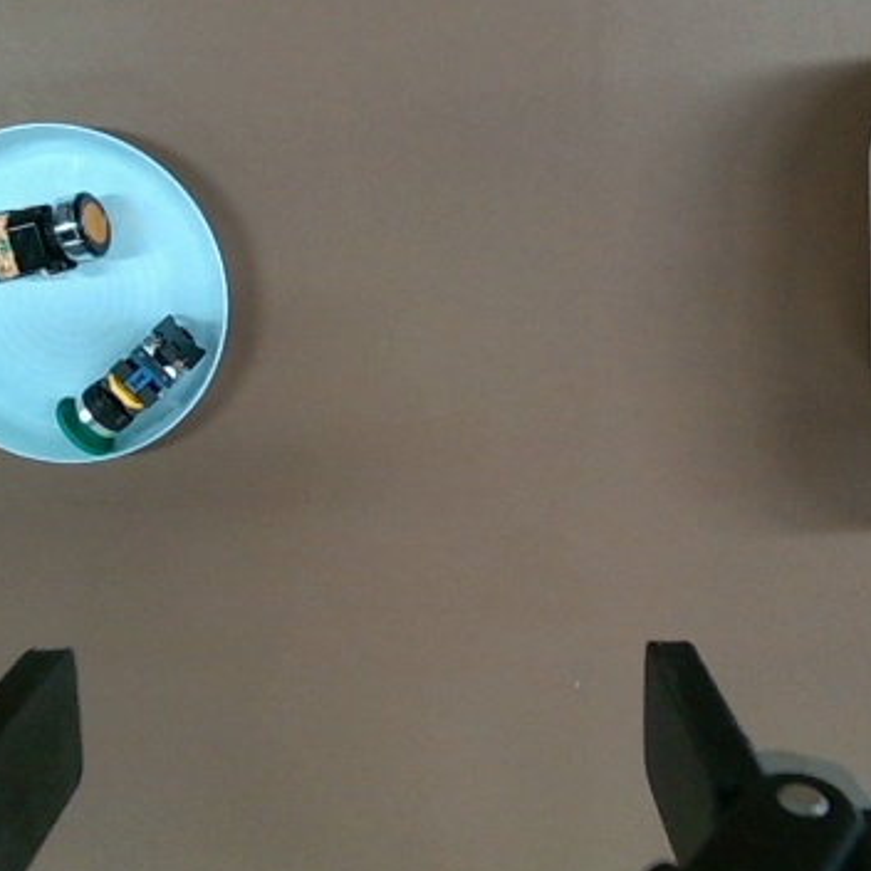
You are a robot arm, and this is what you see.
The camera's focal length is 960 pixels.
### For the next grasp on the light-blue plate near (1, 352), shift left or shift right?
Left.

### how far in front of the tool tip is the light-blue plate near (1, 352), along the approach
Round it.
37 centimeters.

